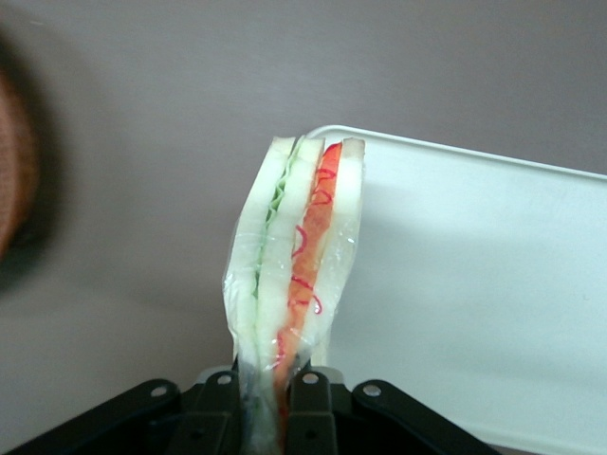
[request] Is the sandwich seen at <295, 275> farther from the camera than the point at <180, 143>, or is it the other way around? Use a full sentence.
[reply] Of the sandwich seen at <295, 275> and the point at <180, 143>, the one with the larger depth is the point at <180, 143>.
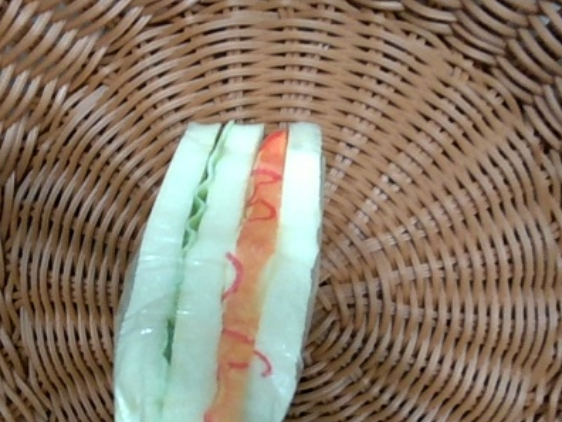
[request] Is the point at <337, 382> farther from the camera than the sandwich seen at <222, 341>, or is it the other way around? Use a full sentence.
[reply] Of the point at <337, 382> and the sandwich seen at <222, 341>, the one with the larger depth is the point at <337, 382>.
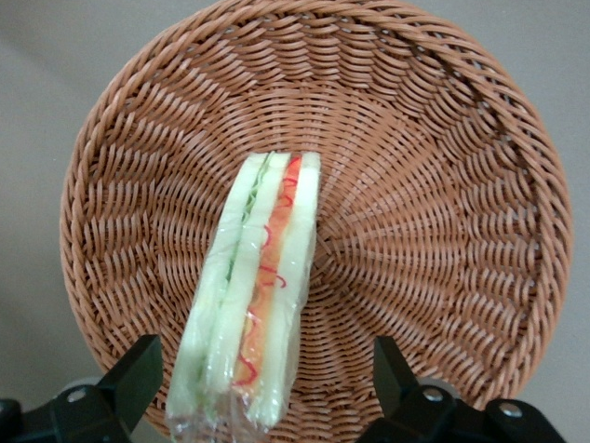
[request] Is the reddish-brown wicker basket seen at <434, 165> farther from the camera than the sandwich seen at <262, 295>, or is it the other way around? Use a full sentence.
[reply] Of the reddish-brown wicker basket seen at <434, 165> and the sandwich seen at <262, 295>, the one with the larger depth is the reddish-brown wicker basket.
